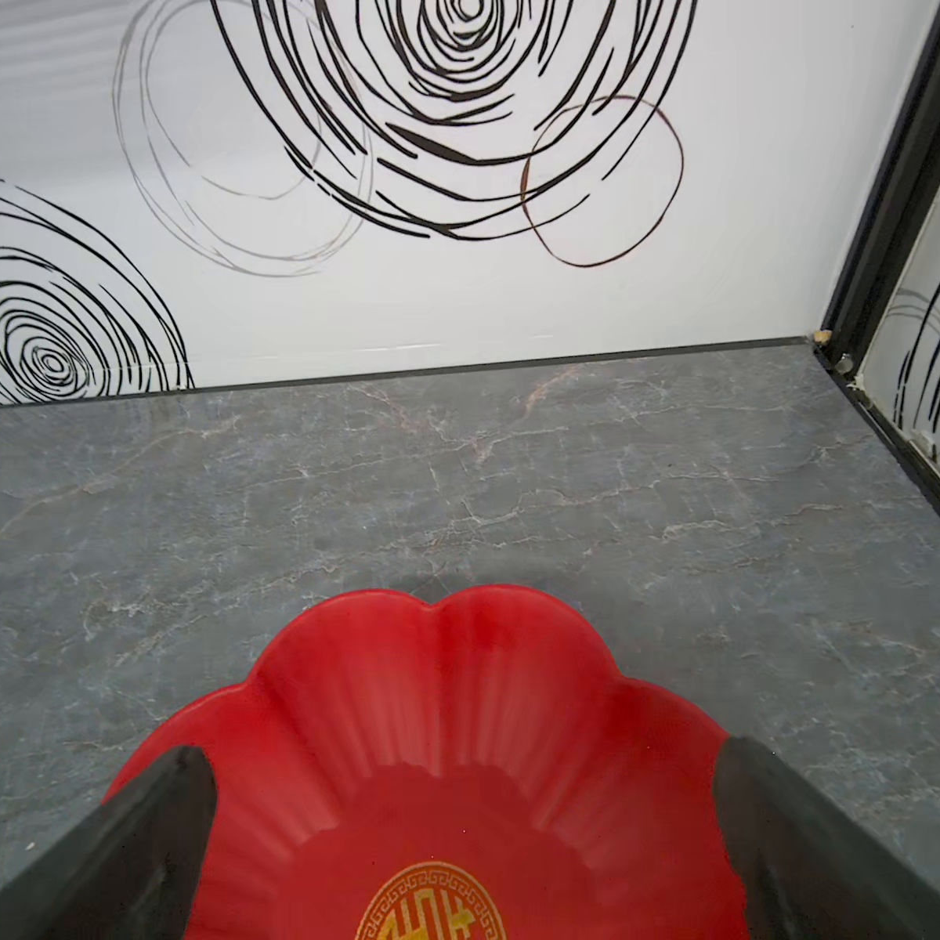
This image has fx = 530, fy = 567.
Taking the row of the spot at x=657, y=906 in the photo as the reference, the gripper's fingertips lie above it.
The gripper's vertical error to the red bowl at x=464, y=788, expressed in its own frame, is 14.1 cm down.
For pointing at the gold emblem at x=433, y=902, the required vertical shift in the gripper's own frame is down.
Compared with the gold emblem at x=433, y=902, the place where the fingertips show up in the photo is higher.
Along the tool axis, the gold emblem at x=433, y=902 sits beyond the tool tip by 5.3 cm.
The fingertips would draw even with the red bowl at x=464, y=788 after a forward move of 9.0 cm.
